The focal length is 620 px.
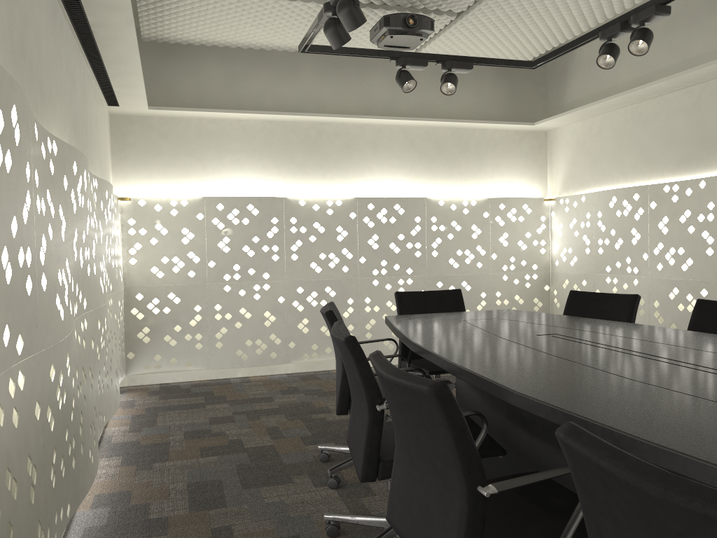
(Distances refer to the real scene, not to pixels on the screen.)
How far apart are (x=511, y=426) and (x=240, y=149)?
338 cm

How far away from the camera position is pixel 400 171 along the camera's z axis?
5243 millimetres

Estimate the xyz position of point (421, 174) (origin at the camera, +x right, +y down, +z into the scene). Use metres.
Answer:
(0.54, -0.81, 5.30)

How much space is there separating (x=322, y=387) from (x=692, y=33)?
3.45 m

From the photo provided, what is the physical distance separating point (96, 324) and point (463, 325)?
1.67 m

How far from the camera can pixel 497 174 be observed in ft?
18.1

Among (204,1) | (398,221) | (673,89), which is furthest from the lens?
(398,221)

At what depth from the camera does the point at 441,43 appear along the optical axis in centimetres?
456

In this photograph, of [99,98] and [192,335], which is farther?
[192,335]

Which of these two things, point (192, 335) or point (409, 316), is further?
point (192, 335)

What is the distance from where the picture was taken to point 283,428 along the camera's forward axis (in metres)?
3.50

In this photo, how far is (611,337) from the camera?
92.9 inches

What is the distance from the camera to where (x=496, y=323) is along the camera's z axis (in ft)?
9.23

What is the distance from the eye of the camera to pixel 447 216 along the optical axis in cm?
524

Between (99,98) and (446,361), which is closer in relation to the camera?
(446,361)

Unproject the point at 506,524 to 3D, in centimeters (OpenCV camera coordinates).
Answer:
(34, 58, 141)

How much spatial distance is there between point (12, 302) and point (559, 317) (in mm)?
2365

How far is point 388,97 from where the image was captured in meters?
5.19

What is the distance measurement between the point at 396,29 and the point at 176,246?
2221 millimetres

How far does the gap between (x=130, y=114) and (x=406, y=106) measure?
220 cm

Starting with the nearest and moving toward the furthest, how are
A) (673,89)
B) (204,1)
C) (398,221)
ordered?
1. (204,1)
2. (673,89)
3. (398,221)

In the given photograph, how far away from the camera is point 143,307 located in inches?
179

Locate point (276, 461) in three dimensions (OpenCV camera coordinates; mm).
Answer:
(-394, 920, 2971)
